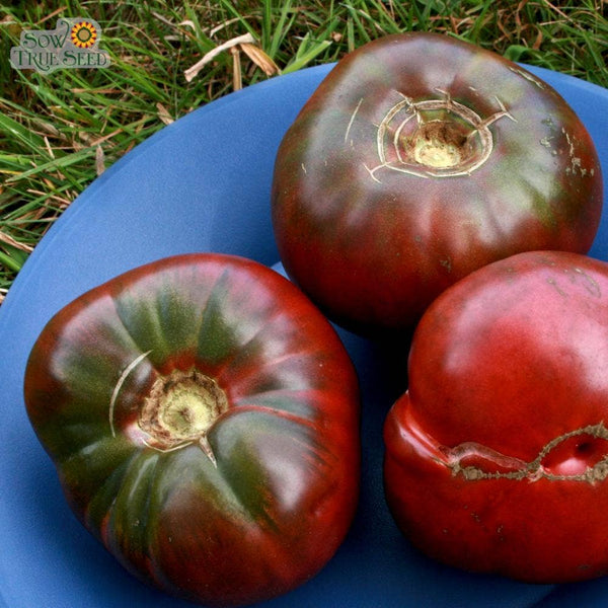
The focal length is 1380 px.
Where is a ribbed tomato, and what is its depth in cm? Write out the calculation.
Location: (202, 425)
Opposite edges: (104, 285), (305, 580)
Size in pixels = sqrt((305 - 104)^2 + (580 - 285)^2) = 357 px
Physical size: about 9.8 cm
Depth = focal length * physical size / size in pixels = 1380 * 9.8 / 357 = 37.9 cm
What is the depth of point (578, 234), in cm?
40.4
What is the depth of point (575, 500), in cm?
35.6
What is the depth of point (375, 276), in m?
0.396
